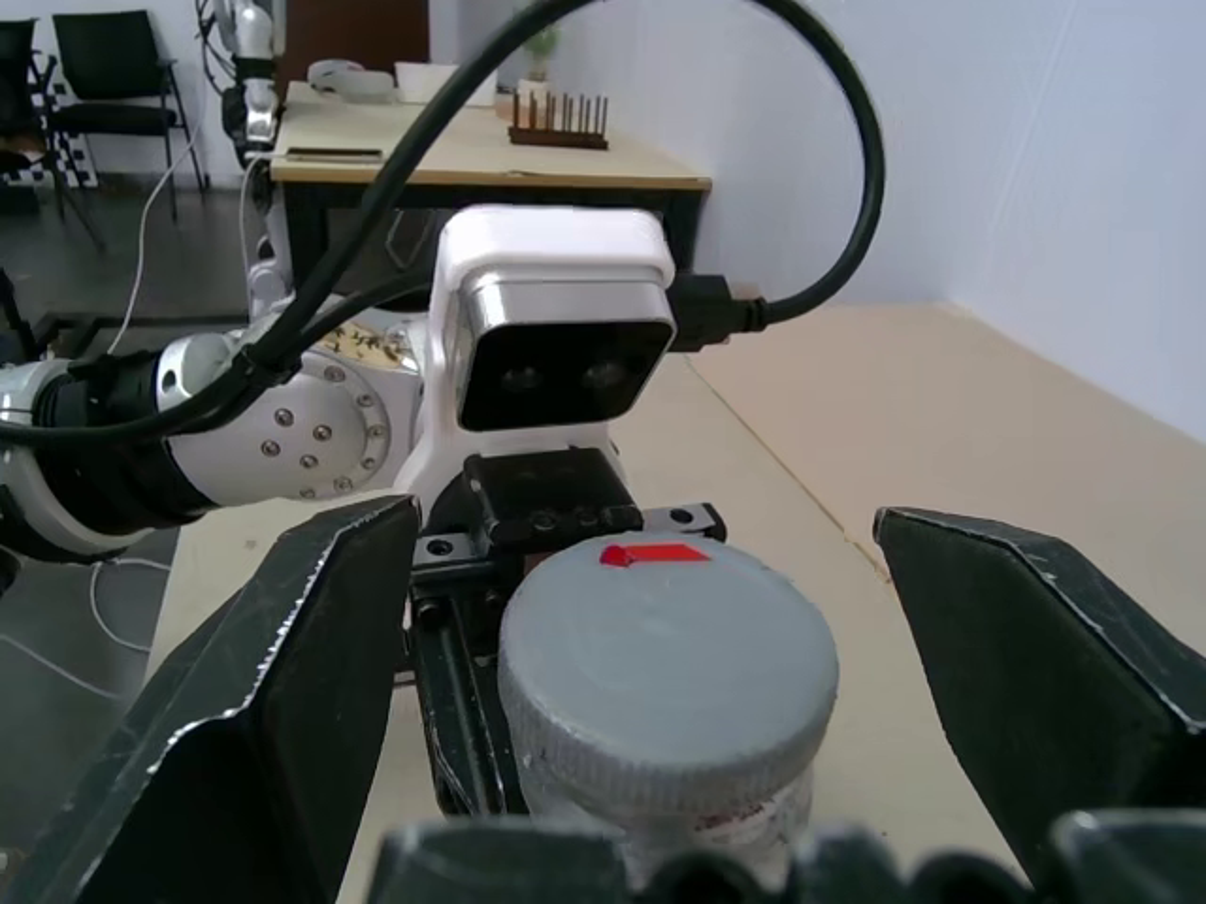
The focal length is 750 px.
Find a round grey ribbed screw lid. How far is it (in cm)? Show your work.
Position in the image: (668, 686)
Endpoints: (500, 673), (837, 673)
Span in the image = 837 - 500 = 337 px
Real span ≈ 4.5 cm
Depth = focal length · real span / span in the image = 750 · 4.5 / 337 = 10.0 cm
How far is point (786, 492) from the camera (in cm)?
50.4
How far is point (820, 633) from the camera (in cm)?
10.5
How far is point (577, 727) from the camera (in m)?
0.088
